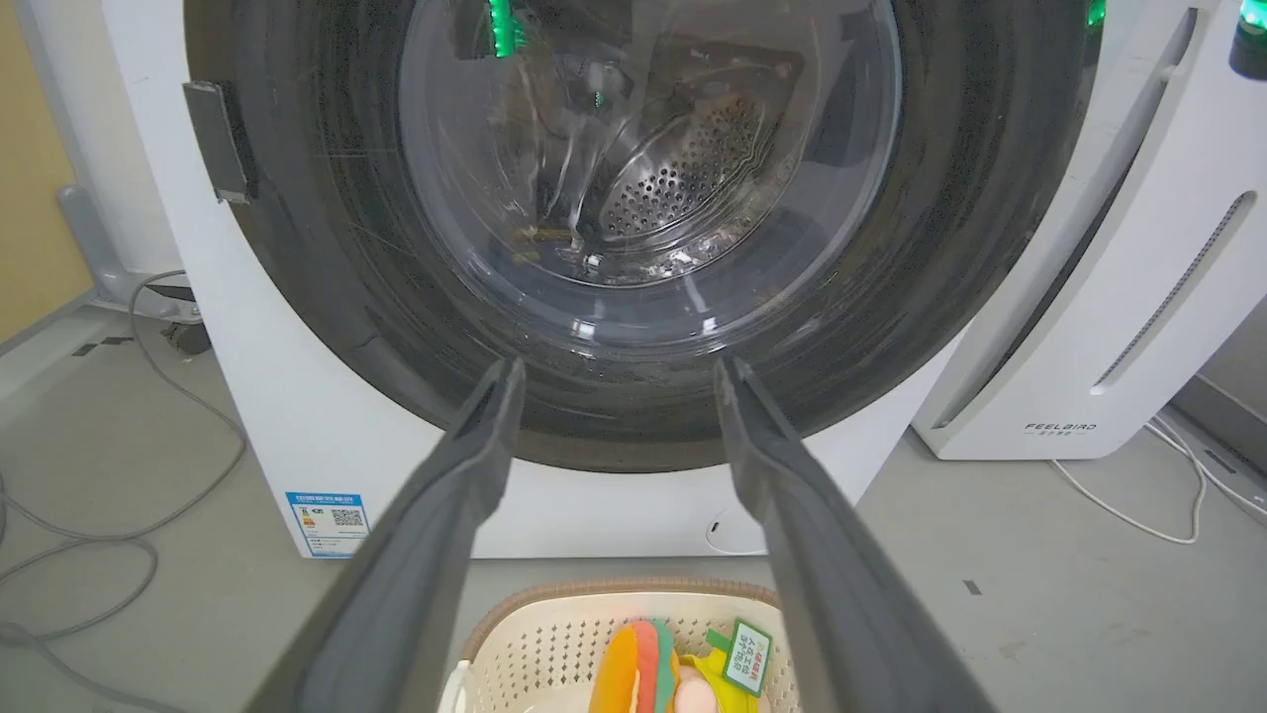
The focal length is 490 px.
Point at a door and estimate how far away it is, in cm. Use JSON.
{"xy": [326, 297], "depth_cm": 30.4}
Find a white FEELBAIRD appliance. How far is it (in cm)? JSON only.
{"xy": [1119, 297], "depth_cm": 59.7}
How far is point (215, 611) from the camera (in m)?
0.484
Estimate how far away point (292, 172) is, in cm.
26.5
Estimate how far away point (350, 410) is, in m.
0.397
